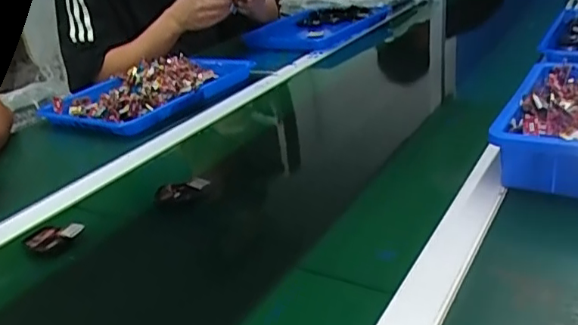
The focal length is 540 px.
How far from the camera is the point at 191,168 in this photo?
4.525ft

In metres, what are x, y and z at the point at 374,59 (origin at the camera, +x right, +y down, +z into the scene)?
(0.278, -0.334, 1.735)

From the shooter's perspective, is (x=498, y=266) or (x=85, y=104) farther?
(x=85, y=104)

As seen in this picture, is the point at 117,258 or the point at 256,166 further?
the point at 256,166

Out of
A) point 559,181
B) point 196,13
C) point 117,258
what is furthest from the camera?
point 196,13

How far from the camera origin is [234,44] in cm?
119.7

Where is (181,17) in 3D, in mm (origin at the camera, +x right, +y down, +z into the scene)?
(-216, -292, 1081)

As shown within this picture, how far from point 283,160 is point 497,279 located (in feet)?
7.39

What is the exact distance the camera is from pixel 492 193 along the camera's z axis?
53.8 centimetres

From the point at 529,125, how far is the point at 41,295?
2.233 ft

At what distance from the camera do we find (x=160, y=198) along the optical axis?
59.8cm

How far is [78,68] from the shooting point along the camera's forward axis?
3.776 feet

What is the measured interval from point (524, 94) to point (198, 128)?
479 millimetres

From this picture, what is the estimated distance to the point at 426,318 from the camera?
1.280 feet

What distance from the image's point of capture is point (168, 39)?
111.5 cm

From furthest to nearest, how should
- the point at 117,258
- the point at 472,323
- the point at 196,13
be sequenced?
the point at 196,13 → the point at 117,258 → the point at 472,323

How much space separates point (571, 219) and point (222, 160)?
0.97 m

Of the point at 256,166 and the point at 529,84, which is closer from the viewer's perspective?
the point at 529,84

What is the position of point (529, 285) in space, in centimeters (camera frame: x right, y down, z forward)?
(18.3, 9.4, 40.8)

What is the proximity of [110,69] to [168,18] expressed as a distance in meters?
0.17

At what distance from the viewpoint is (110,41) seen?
3.943ft

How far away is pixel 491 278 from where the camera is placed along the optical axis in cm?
41.9

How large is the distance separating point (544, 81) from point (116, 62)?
825 millimetres
